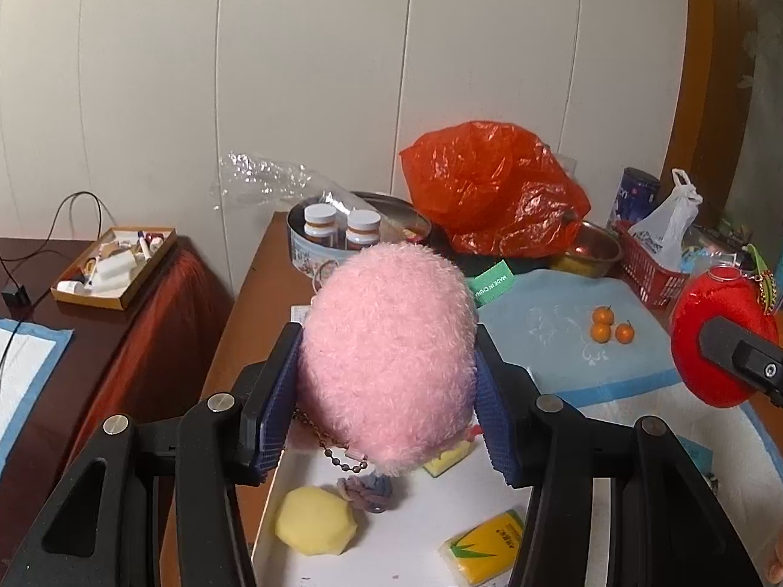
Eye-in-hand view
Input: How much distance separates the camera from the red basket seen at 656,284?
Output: 55.0cm from the camera.
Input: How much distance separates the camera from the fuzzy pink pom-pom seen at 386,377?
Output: 9.0cm from the camera.
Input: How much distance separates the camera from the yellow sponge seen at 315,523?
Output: 23.2cm from the camera.
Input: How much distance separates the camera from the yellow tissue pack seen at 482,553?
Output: 21.2cm from the camera.
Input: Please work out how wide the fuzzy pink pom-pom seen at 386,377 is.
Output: 4.7cm wide.
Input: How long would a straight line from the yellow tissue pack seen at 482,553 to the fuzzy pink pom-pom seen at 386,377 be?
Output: Around 25.9cm, point to point.
